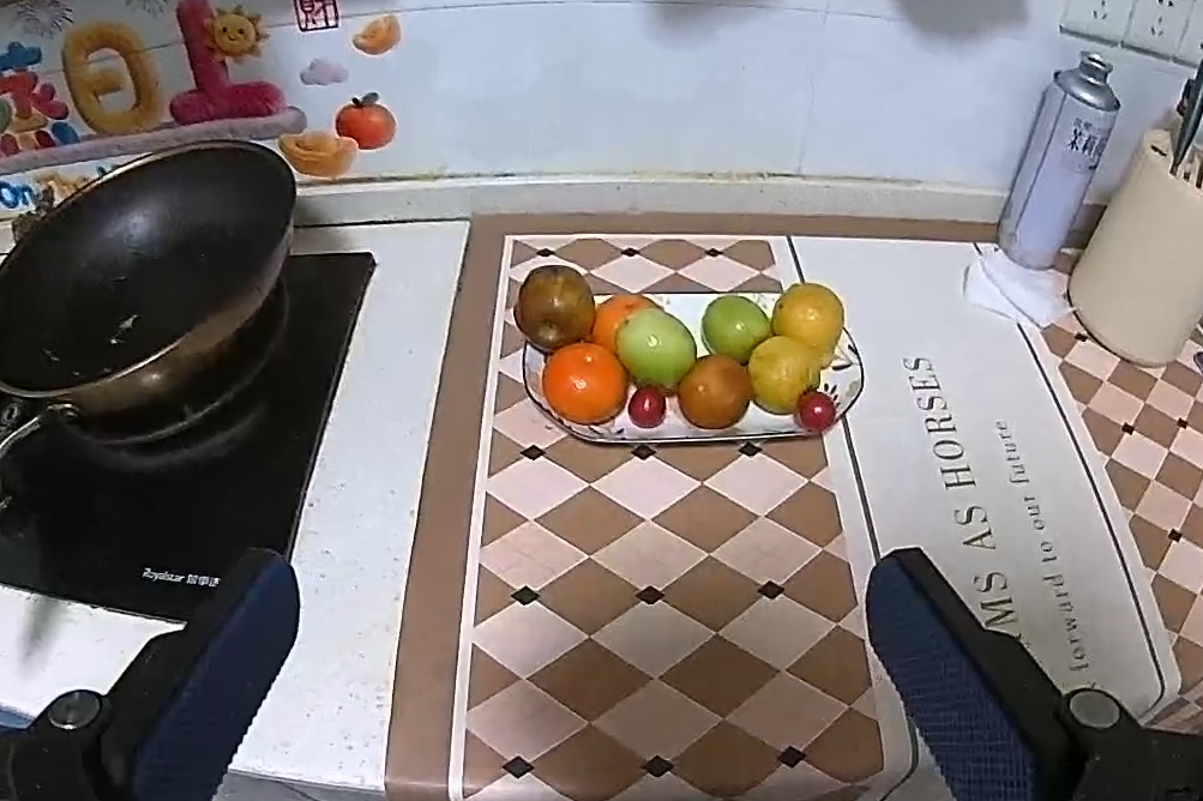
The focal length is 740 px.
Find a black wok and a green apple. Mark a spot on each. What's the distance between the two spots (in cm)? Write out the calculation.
Black wok: pixel (130, 289), depth ≈ 59.7 cm
Green apple: pixel (656, 348), depth ≈ 52.7 cm
Offset across the image ≈ 47.9 cm
Depth offset = 59.7 - 52.7 = 7.0 cm
Distance = √(offset across the image² + depth offset²) = √(47.9² + 7.0²) = 48.4 cm
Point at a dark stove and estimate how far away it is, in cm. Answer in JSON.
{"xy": [137, 516], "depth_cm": 49.9}
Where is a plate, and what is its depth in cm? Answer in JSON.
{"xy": [843, 375], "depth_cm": 57.5}
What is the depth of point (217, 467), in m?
0.533
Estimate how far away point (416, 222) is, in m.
0.761
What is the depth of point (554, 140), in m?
0.712
